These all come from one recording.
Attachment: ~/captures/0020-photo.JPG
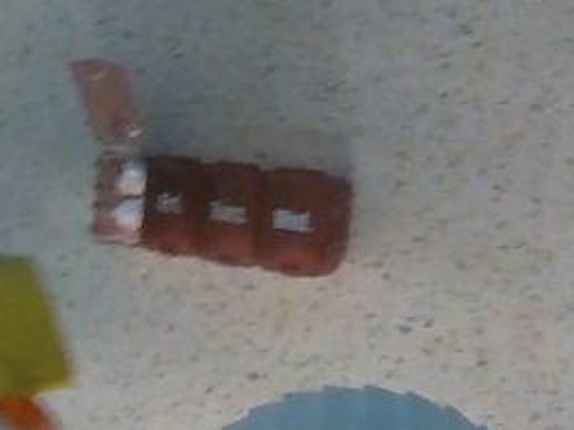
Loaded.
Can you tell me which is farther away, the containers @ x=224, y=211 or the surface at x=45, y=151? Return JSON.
{"result": "surface at x=45, y=151"}
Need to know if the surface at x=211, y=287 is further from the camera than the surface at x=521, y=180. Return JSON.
{"result": true}
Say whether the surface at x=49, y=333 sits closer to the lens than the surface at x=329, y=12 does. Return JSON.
{"result": true}
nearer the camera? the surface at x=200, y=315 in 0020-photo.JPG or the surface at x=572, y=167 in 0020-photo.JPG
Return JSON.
{"result": "surface at x=572, y=167 in 0020-photo.JPG"}
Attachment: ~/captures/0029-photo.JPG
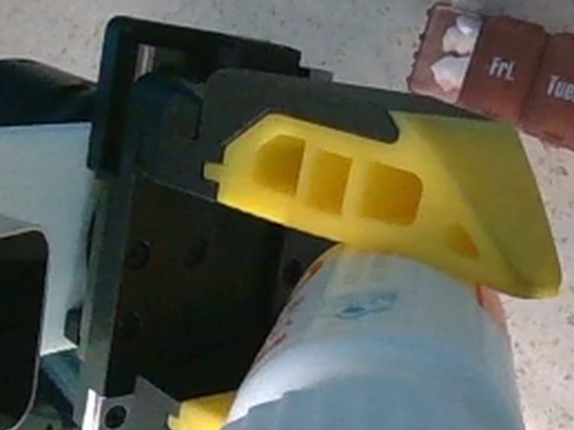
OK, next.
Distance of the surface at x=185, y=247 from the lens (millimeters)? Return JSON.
{"result_mm": 189}
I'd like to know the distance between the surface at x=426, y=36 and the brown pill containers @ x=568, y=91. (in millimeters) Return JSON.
{"result_mm": 70}
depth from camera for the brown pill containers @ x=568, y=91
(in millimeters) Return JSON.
{"result_mm": 307}
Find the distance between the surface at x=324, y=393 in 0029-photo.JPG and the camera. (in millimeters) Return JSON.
{"result_mm": 89}
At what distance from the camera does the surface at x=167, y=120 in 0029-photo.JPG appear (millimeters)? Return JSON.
{"result_mm": 174}
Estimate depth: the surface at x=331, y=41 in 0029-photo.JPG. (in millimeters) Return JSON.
{"result_mm": 415}
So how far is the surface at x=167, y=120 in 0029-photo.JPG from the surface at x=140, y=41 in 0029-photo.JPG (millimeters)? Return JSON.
{"result_mm": 23}
